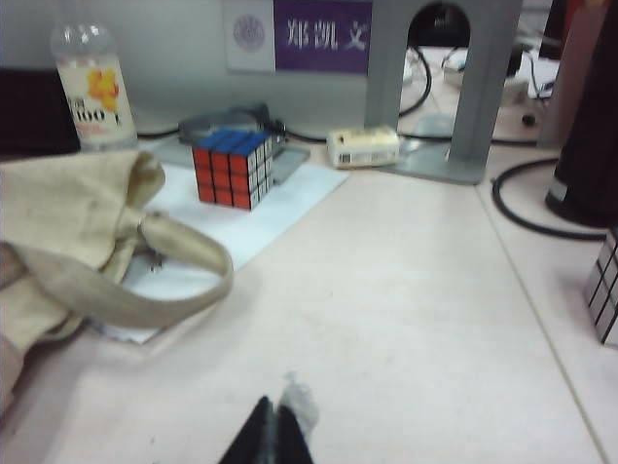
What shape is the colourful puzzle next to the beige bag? It is a cube.
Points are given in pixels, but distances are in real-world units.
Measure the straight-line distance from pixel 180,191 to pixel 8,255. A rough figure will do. 0.19 metres
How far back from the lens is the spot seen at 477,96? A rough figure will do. 0.47 metres
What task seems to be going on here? The gripper seems to be over a desk with objects on it, but the exact task isn't clear.
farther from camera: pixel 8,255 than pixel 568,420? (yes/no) Yes
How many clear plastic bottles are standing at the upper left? One bottle.
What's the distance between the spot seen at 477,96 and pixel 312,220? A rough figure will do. 0.23 metres
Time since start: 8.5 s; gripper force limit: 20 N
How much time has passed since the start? 8.5 seconds have passed since the start.
